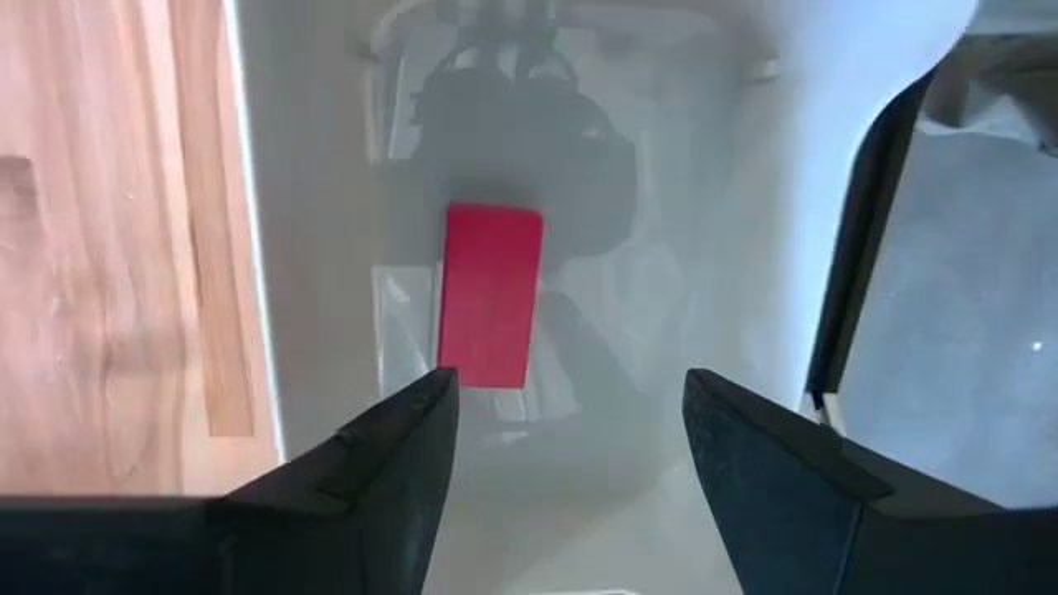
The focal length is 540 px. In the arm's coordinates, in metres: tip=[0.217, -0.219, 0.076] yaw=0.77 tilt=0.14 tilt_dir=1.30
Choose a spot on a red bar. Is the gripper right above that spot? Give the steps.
Red bar: at (490, 296)
Spot straight below the gripper: (537, 300)
Offset right in the image ≈ -0.016 m
Offset up in the image ≈ 0.001 m
Image right, in the arm's axes = (cos(yaw), sin(yaw)) = (cos(0.77), sin(0.77)) = (0.718, 0.696)
Image up, in the arm's axes = (-sin(yaw), cos(yaw)) = (-0.696, 0.718)
Move = offset right × image right + offset up × image up = -0.016 × (0.718, 0.696) + 0.001 × (-0.696, 0.718) = (-0.012, -0.010) m
Target = tip + move = (0.217, -0.219) + (-0.012, -0.010) = (0.205, -0.229) m
Distance to move = √((-0.012)² + (-0.010)²) = 0.016 m
Lined up (within 0.02 m)? 0.016 < 0.02, so yes
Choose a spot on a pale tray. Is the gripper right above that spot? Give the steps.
Pale tray: at (663, 215)
Spot straight below the gripper: (537, 300)
Offset right in the image ≈ 0.047 m
Offset up in the image ≈ 0.025 m
Image right, in the arm's axes = (cos(yaw), sin(yaw)) = (cos(0.77), sin(0.77)) = (0.718, 0.696)
Image up, in the arm's axes = (-sin(yaw), cos(yaw)) = (-0.696, 0.718)
Move = offset right × image right + offset up × image up = 0.047 × (0.718, 0.696) + 0.025 × (-0.696, 0.718) = (0.016, 0.051) m
Target = tip + move = (0.217, -0.219) + (0.016, 0.051) = (0.233, -0.168) m
Distance to move = √(0.016² + 0.051²) = 0.053 m
Lined up (within 0.02 m)? 0.053 ≥ 0.02, so no
